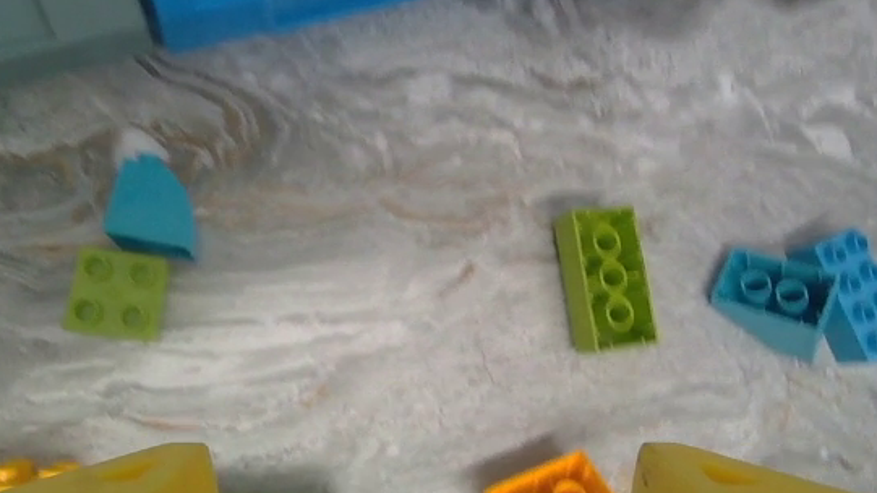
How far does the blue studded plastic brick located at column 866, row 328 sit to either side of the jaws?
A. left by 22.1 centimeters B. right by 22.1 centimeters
B. right by 22.1 centimeters
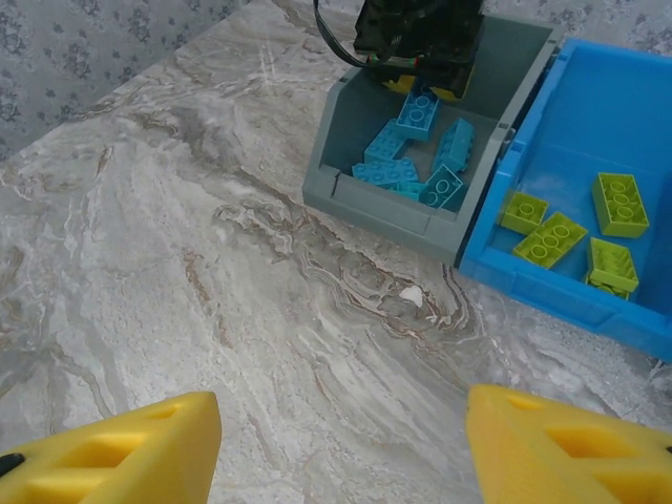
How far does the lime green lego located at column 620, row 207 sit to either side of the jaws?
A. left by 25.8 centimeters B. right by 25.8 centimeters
B. right by 25.8 centimeters
